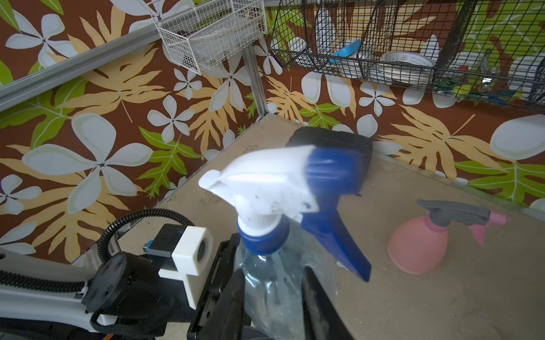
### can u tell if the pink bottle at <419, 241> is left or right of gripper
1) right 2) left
1) right

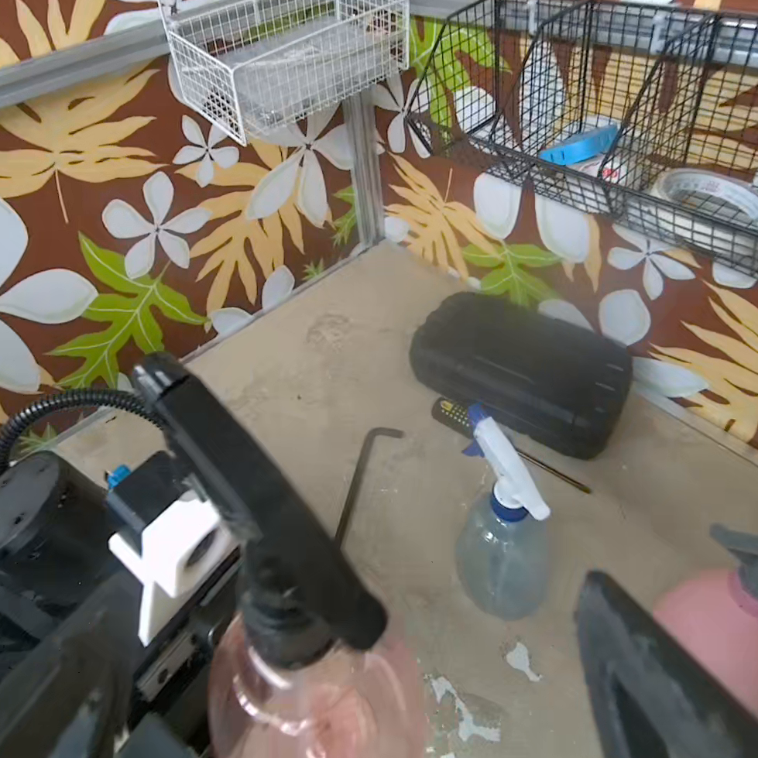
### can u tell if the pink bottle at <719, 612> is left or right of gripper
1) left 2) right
2) right

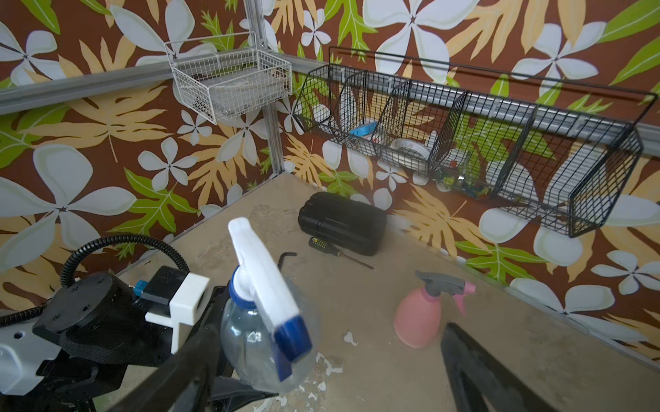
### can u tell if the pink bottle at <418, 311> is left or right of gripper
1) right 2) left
1) right

